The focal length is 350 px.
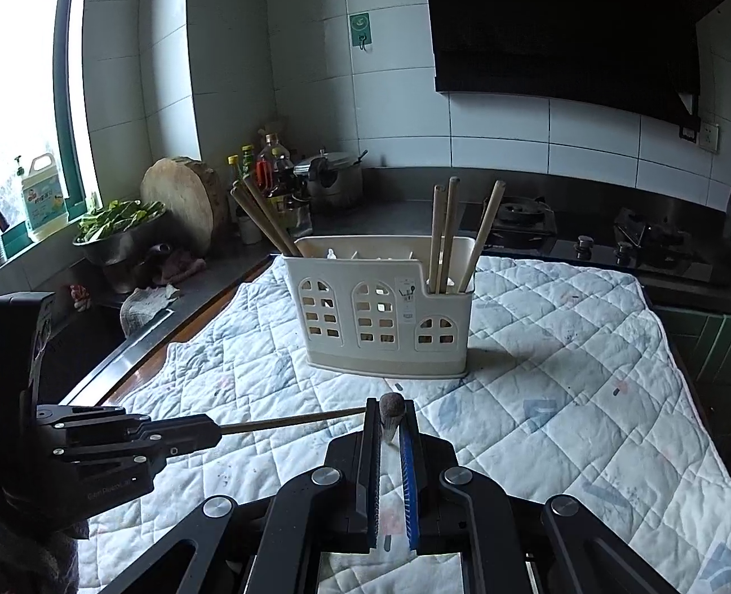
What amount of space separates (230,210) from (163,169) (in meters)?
0.252

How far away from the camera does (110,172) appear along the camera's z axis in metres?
0.821

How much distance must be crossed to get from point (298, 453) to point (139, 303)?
0.610 m

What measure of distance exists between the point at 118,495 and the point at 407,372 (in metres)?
0.311

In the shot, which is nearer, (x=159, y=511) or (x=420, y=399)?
(x=159, y=511)

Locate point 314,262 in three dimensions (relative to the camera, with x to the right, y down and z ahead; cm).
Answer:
(-5.0, -3.4, 33.4)

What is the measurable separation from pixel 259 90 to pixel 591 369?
4.216 feet

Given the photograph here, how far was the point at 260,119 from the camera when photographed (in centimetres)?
110.0

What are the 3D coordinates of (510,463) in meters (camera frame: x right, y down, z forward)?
(0.127, 0.145, 0.261)

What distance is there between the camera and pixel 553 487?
0.230 m

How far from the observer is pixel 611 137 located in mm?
823

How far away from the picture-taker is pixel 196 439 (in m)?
0.184

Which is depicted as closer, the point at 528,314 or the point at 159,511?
the point at 159,511

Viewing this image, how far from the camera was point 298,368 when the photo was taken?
16.17 inches

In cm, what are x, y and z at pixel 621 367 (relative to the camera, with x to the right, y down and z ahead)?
(31.3, 8.1, 33.5)

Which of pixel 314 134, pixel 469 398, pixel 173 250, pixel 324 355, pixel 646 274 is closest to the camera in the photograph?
pixel 469 398

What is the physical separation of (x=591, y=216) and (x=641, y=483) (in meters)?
0.991

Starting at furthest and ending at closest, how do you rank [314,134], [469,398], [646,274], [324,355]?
1. [314,134]
2. [646,274]
3. [324,355]
4. [469,398]

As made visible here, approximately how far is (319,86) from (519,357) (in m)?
1.153

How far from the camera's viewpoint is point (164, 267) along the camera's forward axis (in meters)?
0.787

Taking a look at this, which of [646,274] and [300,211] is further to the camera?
[300,211]

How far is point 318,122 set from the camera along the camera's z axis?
116.3 centimetres

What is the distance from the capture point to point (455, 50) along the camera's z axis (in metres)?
0.822
